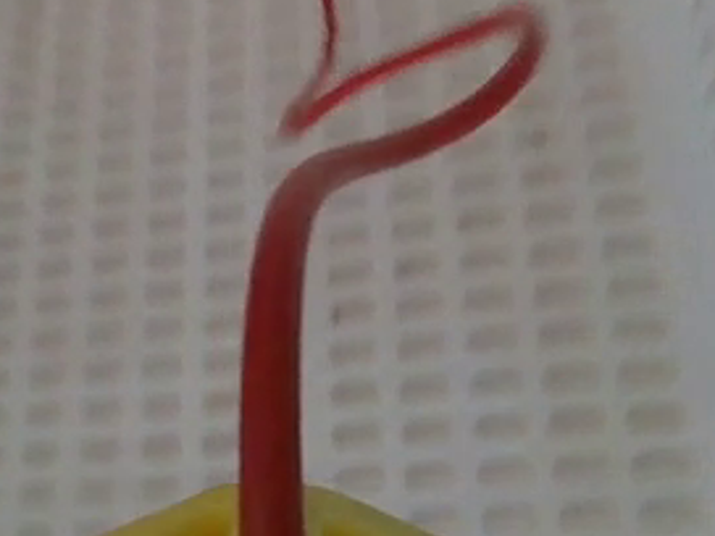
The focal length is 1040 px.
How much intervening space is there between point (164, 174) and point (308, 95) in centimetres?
4.3

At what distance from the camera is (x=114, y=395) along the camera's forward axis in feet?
0.833

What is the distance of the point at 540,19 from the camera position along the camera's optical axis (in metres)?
0.258

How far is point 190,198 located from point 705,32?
0.424ft

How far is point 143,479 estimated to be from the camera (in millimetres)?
246

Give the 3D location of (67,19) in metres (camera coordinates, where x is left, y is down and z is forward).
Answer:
(0.086, -0.073, 0.293)

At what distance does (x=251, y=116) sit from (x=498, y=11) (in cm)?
6.9

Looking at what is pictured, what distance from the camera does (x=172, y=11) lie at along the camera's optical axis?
0.285 meters

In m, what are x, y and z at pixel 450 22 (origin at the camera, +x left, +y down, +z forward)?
(-0.024, -0.063, 0.264)

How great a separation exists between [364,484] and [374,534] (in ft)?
0.499

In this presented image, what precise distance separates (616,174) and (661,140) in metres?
0.012

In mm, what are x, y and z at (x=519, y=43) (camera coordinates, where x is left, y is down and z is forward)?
(-40, -56, 256)

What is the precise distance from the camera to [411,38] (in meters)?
0.265

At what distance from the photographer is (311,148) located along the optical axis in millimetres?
262

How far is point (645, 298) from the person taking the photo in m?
0.232

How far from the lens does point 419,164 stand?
254 millimetres

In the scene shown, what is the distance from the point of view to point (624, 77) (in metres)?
0.248
